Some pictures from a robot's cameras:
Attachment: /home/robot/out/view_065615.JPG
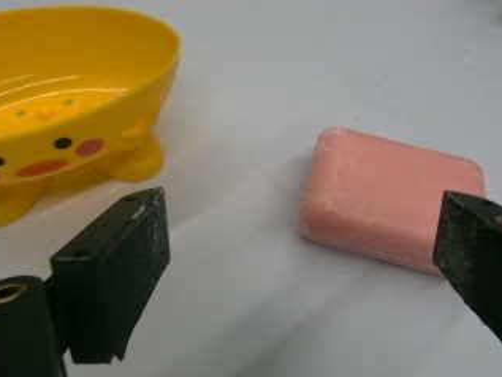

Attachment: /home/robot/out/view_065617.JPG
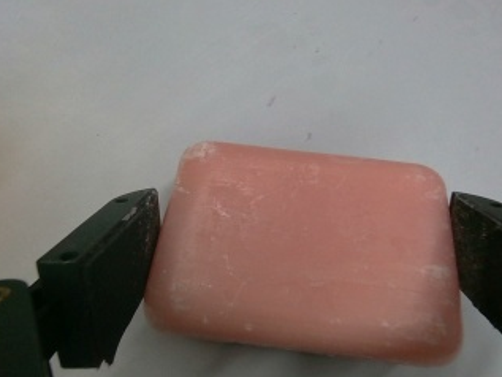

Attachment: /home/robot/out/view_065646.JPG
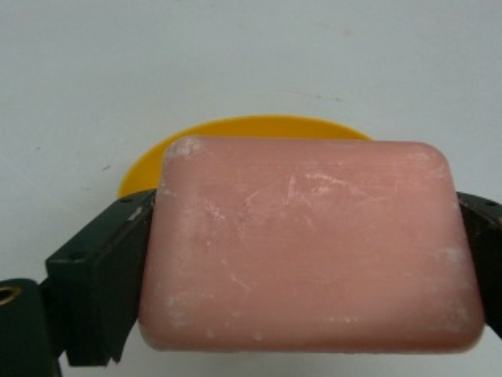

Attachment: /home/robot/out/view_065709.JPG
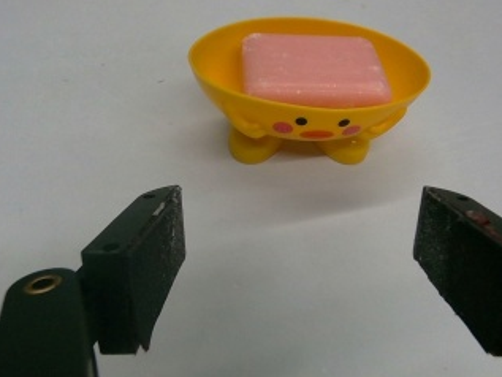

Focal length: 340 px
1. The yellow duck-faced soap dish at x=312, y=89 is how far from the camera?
6.5 inches
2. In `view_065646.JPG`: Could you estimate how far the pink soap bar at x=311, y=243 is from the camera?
3.0 inches
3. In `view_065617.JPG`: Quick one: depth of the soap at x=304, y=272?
3.0 inches
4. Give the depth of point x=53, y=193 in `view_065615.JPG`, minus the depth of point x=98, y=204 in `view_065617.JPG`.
1.7 inches
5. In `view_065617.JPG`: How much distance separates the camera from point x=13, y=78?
5.8 inches
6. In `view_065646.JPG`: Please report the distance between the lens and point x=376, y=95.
9.7 inches
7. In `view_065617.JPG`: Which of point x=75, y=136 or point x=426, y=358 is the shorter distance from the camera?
Point x=426, y=358
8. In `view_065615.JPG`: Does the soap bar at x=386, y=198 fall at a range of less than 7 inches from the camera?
Yes
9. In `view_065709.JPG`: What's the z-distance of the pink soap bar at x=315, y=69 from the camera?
6.8 inches
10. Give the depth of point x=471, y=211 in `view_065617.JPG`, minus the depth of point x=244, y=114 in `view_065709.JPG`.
-3.5 inches
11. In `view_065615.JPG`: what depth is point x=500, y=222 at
2.8 inches
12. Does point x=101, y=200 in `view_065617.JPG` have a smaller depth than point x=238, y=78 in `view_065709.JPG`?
Yes
